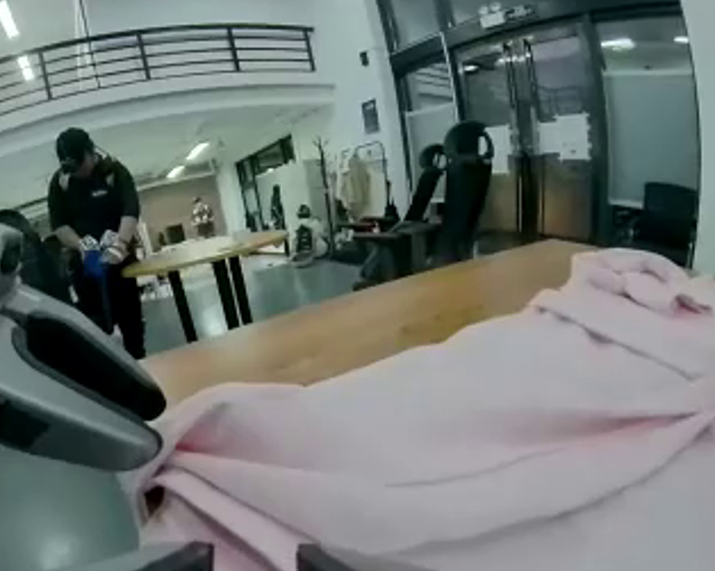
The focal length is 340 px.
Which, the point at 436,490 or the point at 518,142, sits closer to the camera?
the point at 436,490

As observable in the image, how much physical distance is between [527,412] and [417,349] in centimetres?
11.3

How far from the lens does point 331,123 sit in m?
5.54

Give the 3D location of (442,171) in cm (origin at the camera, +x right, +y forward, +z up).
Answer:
(52.2, 217.9, 68.6)

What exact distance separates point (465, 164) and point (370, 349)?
1292 mm

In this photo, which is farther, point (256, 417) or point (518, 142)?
point (518, 142)

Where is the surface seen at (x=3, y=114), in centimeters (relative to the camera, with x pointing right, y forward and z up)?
(-392.7, 272.8, 245.7)

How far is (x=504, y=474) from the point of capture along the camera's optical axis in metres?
0.17

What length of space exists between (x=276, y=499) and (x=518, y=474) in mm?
127

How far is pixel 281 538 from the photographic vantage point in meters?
0.12

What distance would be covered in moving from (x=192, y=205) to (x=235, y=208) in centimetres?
75.6

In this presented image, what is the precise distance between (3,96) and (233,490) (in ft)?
17.85

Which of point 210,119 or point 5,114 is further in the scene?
point 210,119

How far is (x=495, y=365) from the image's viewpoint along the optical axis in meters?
0.27

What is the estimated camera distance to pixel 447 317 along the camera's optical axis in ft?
1.38

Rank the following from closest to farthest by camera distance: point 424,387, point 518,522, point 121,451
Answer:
point 121,451 → point 518,522 → point 424,387

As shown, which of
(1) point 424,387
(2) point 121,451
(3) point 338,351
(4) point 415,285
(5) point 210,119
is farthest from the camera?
(5) point 210,119

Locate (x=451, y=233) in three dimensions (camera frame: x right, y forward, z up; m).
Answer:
(0.407, 1.565, 0.229)

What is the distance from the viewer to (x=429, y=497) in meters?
0.15

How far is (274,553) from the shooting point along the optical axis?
0.12 metres

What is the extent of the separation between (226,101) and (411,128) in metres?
2.50

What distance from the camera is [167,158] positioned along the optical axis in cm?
513.8

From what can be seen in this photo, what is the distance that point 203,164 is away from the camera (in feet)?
18.36
